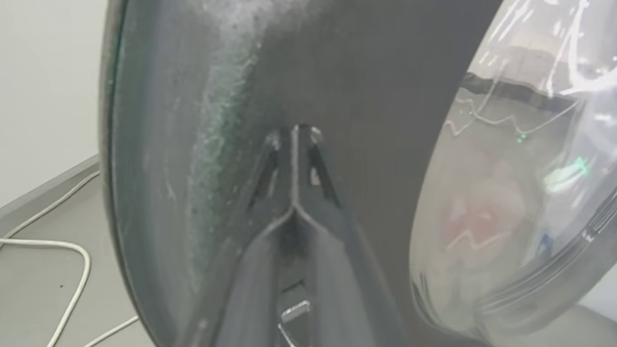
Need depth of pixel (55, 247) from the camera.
About 89.3 centimeters
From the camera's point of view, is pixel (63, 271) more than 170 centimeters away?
No
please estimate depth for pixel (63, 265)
About 85.9 centimeters
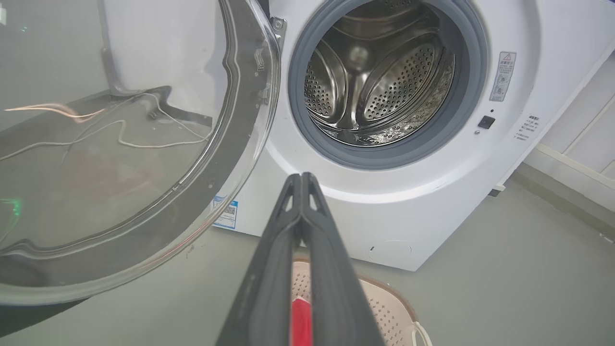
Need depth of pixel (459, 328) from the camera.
About 60.5 centimeters
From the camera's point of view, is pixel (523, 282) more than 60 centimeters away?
Yes
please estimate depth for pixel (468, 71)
About 39.1 centimeters
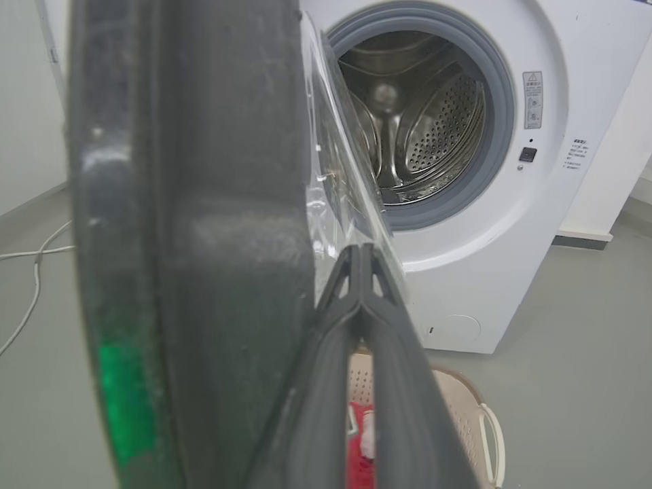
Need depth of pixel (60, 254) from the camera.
About 99.5 centimeters
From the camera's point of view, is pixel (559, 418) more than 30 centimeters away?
Yes
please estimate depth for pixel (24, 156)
About 101.2 centimeters
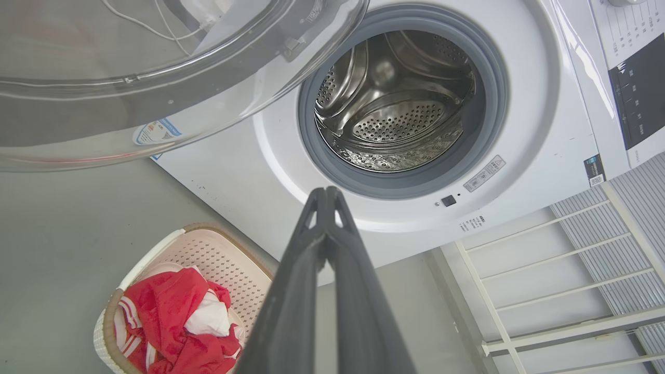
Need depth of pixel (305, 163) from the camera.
About 51.5 centimeters
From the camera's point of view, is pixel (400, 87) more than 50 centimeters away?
Yes
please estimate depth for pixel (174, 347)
About 37.7 centimeters
